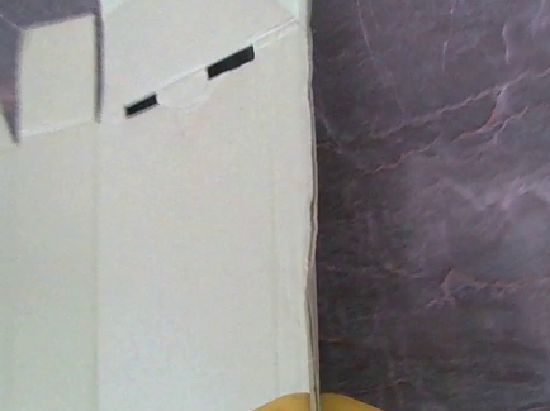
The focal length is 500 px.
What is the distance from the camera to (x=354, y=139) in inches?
6.24

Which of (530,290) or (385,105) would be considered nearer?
(530,290)

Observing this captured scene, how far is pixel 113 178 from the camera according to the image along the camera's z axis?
18.7 centimetres

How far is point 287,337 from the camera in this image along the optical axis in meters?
0.141

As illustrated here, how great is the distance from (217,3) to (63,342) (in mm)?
134

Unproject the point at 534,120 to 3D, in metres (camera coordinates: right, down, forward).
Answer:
(0.076, -0.025, 0.139)

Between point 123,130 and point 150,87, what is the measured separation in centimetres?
1.9

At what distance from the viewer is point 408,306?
0.477 feet

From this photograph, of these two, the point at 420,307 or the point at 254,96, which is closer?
the point at 420,307

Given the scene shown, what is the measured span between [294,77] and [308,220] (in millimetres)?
46

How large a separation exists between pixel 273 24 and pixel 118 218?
0.087 metres

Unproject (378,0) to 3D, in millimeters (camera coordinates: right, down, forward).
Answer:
(34, -67, 162)

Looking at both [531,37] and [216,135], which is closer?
[531,37]

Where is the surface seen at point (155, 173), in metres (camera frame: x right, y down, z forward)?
(-0.042, -0.011, 0.180)

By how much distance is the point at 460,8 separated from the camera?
15.2 centimetres

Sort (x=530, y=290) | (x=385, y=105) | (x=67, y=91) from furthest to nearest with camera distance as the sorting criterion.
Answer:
(x=67, y=91)
(x=385, y=105)
(x=530, y=290)

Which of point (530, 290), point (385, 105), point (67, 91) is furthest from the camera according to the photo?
point (67, 91)

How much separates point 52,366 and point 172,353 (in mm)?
54

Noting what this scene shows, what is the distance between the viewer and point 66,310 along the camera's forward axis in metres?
0.188

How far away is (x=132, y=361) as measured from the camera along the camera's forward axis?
0.568ft

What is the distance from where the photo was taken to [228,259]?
0.160 meters

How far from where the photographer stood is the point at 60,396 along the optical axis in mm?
184

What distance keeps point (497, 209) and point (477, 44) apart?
2.01 inches
